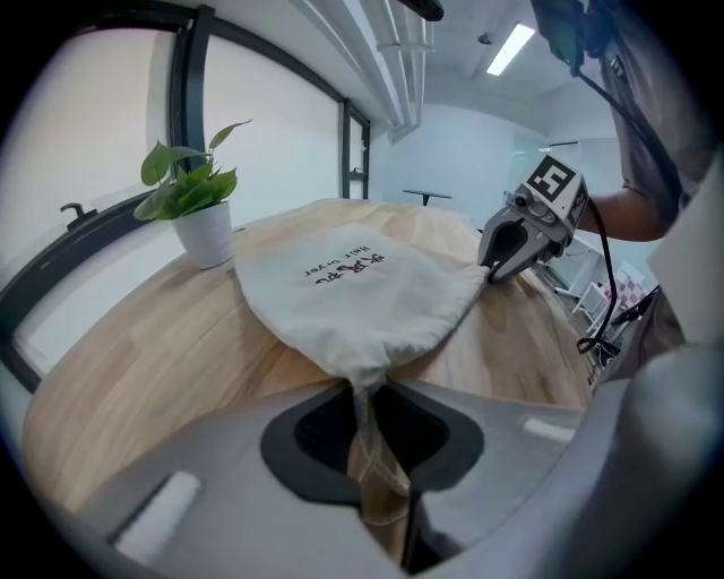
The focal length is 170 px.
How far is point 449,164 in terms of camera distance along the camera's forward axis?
2498 millimetres

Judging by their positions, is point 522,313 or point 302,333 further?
point 522,313

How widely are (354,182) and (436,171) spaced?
1710 mm

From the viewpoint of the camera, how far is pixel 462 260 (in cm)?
25.6

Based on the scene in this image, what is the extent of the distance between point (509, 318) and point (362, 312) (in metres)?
0.17

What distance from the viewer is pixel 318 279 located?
174mm

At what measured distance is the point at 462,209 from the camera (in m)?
2.86

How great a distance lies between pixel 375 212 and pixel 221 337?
59.2 centimetres

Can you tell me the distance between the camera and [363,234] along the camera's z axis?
0.943 feet

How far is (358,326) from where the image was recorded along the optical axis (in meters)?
0.14

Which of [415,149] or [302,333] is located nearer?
[302,333]

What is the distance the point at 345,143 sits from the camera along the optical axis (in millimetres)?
1520

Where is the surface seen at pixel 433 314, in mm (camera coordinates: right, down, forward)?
(66, 21, 151)

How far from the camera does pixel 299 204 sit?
120.5 centimetres

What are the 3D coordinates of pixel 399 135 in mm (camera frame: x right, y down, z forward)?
(676, -2863, 2441)

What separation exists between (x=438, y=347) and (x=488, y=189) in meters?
3.83
